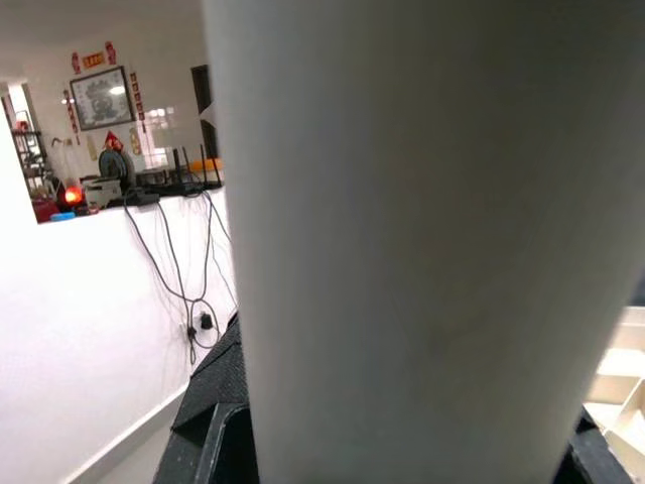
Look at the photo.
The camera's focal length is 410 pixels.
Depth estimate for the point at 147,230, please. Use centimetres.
I'd say 139.8 centimetres.
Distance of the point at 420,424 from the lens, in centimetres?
That's 5.5 centimetres.
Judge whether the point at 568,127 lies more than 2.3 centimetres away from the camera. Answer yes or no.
Yes.
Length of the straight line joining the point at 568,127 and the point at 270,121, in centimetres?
Approximately 3.3 centimetres.
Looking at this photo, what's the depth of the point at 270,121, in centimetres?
Approximately 4.8 centimetres.
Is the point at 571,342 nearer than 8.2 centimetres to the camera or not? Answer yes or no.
Yes.
